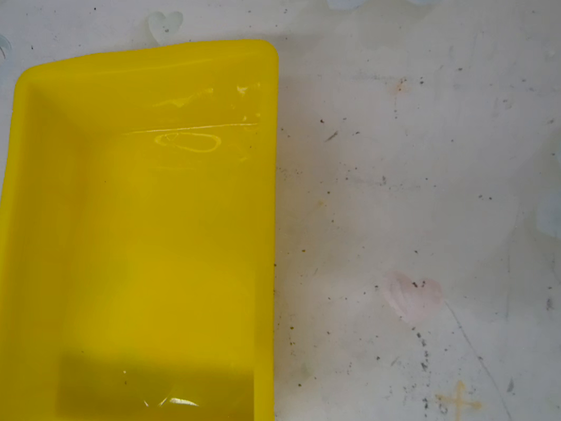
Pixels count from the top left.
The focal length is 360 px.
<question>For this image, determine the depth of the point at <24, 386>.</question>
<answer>About 20.1 cm</answer>
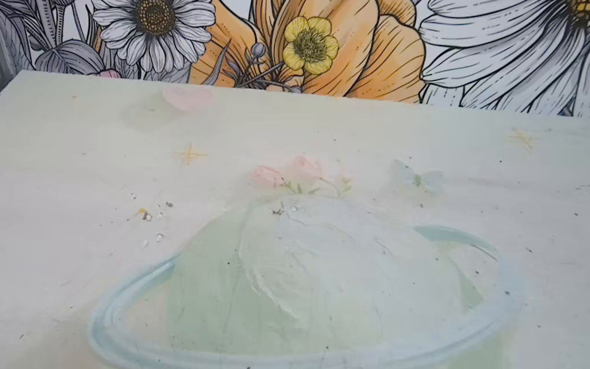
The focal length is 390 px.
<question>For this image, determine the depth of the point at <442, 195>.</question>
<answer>About 35.7 cm</answer>
